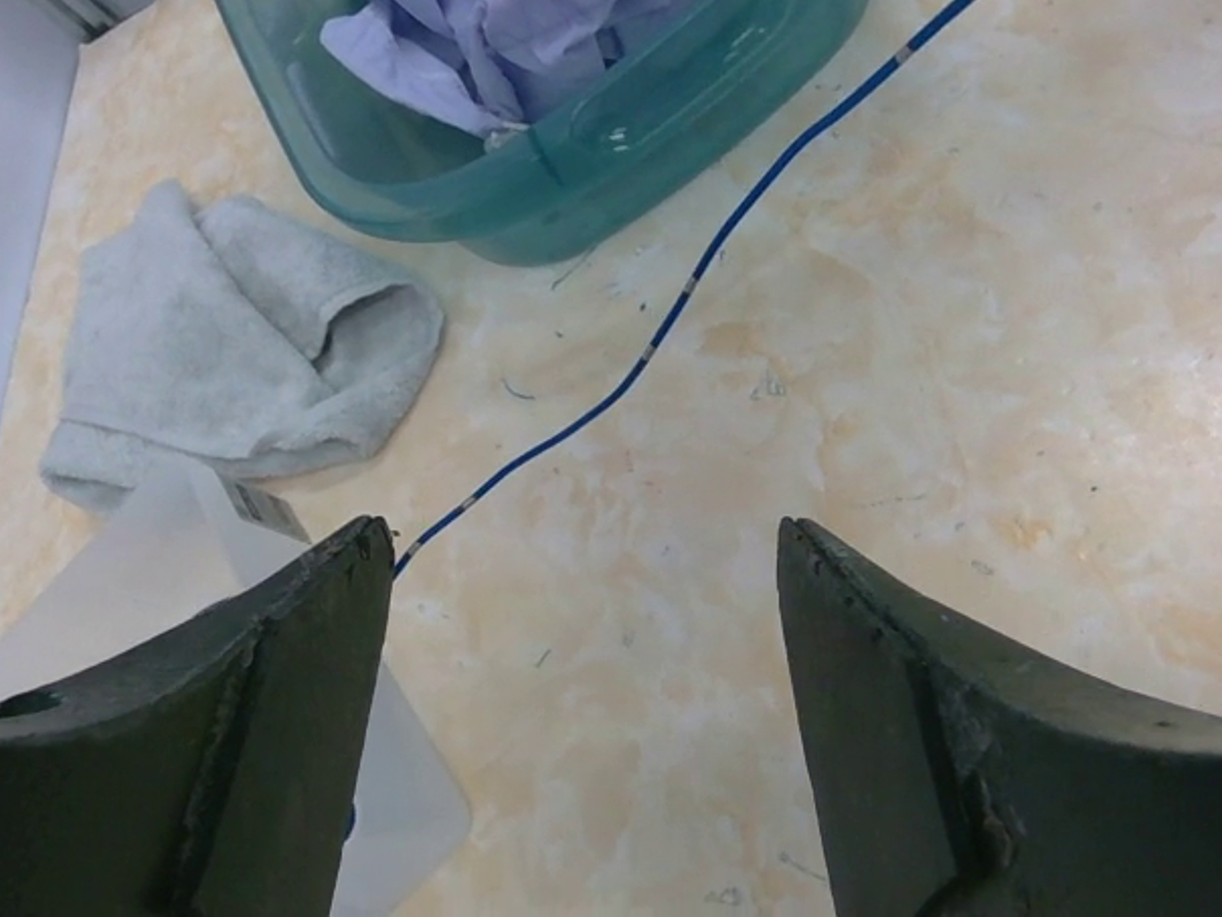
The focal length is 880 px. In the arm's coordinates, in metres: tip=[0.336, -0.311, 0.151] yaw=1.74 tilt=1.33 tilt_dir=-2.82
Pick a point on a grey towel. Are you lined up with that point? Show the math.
Grey towel: pixel (255, 330)
Spot straight below the gripper: (820, 661)
Gap right in the image ≈ -0.211 m
Gap up in the image ≈ 0.148 m
Image right, in the arm's axes = (cos(yaw), sin(yaw)) = (cos(1.74), sin(1.74)) = (-0.168, 0.986)
Image up, in the arm's axes = (-sin(yaw), cos(yaw)) = (-0.986, -0.168)
Move = gap right × image right + gap up × image up = -0.211 × (-0.168, 0.986) + 0.148 × (-0.986, -0.168) = (-0.110, -0.233) m
New position = tip + move = (0.336, -0.311) + (-0.110, -0.233) = (0.226, -0.544) m
Length of the move = √((-0.110)² + (-0.233)²) = 0.258 m
Lined up (within 0.02 m)? 0.258 ≥ 0.02, so no
